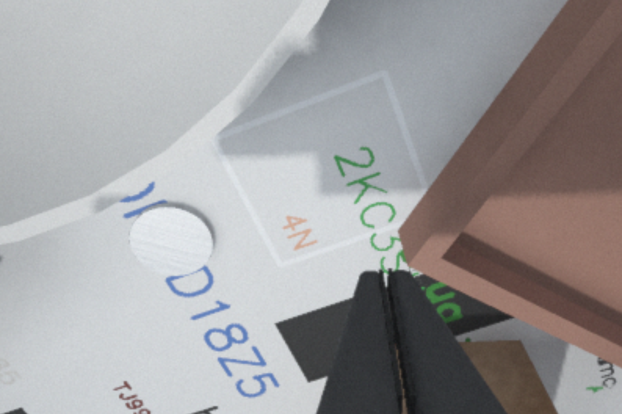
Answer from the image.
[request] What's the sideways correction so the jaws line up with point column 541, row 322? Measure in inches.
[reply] right 1.7
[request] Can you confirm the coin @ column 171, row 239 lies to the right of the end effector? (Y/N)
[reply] N
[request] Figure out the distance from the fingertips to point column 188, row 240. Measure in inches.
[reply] 2.2
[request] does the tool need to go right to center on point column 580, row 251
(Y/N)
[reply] Y
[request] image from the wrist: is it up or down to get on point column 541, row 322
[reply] down
